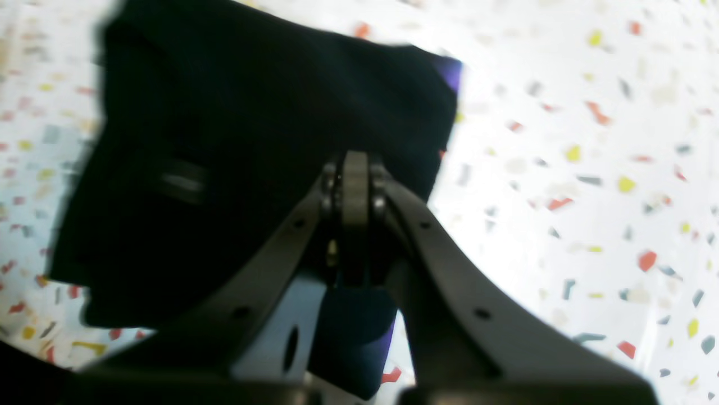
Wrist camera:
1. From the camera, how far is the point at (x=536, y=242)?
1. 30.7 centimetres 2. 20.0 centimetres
2.
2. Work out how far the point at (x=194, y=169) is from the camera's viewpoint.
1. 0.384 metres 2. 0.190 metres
2.
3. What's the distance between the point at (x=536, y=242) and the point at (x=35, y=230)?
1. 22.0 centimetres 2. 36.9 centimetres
2.
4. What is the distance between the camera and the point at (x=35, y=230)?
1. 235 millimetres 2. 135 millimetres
1.
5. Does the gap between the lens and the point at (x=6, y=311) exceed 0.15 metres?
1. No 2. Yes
2.
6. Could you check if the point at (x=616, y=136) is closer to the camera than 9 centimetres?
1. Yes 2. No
2.
